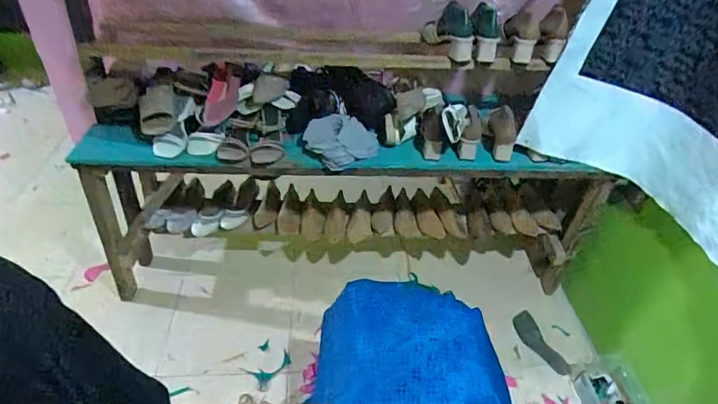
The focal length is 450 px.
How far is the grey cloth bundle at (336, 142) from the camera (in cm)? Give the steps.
Edge pixels: (302, 141), (378, 141)
Real size ≈ 20.8 cm
Apparent size = 378 − 302 = 76 px
Depth = focal length × real size ÷ apparent size = 450 × 20.8 ÷ 76 = 123.2 cm
